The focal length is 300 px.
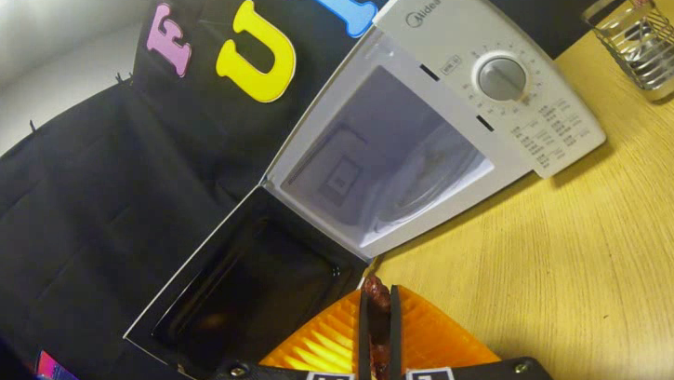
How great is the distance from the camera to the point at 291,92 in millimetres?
827

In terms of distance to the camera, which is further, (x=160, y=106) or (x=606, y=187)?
(x=160, y=106)

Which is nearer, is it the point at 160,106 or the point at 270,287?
the point at 270,287

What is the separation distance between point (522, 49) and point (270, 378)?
9.89 inches

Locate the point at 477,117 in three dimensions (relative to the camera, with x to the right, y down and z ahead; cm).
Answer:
(12.4, -7.3, 24.5)

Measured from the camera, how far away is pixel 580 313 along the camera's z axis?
132mm

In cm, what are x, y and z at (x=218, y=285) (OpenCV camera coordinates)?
(-15.0, 13.5, 34.2)

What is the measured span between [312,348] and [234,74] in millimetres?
996

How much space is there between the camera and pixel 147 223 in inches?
39.18

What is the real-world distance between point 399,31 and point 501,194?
226mm

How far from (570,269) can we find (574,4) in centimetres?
50.7

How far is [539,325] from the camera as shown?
0.511 feet

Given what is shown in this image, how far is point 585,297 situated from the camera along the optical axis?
5.36 inches

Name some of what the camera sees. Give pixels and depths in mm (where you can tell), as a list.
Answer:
- white box-shaped microwave [426, 111]
- dark-windowed microwave door [241, 287]: 355 mm
- pale wooden table [659, 212]

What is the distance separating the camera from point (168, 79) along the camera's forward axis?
3.602ft

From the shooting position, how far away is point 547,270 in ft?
0.604

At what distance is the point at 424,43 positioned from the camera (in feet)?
0.644

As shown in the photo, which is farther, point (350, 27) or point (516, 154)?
point (350, 27)
